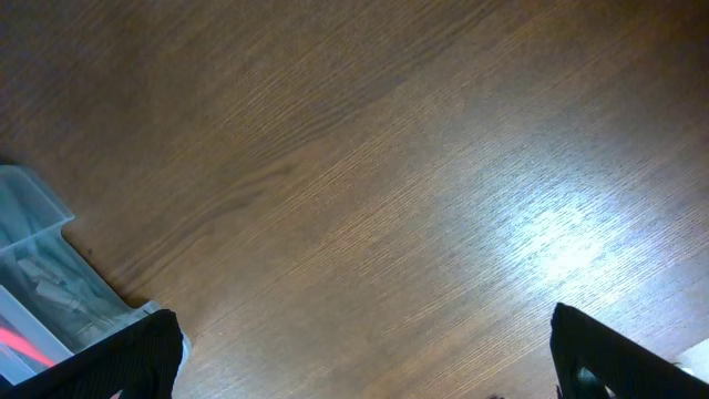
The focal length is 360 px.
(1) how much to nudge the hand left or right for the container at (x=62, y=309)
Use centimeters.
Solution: Something like 26.6 centimeters left.
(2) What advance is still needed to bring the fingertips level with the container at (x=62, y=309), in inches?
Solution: The container at (x=62, y=309): 7.1 inches.
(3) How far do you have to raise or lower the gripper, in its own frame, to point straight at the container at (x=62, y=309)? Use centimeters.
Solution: Move 15.7 centimeters down.
